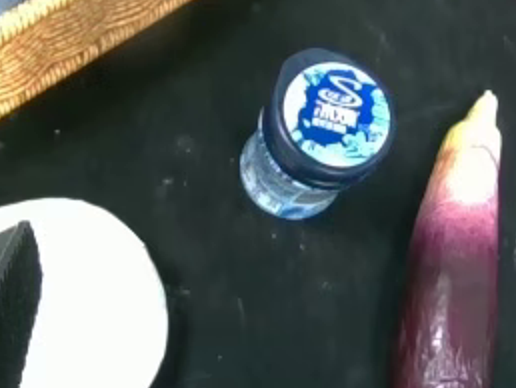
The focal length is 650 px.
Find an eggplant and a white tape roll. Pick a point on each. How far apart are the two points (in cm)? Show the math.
Eggplant: at (449, 307), depth ≈ 26.8 cm
White tape roll: at (69, 317), depth ≈ 26.8 cm
Gap in the image plane ≈ 15.8 cm
Depth gap = 26.8 − 26.8 = 0.0 cm
Straight-line distance = √(gap in the image plane² + depth gap²) = √(15.8² + 0.0²) = 15.8 cm
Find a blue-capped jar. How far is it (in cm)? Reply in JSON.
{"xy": [321, 135], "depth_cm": 22.8}
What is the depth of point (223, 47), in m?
0.313
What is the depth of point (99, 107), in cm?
30.2
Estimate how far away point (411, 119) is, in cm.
31.8
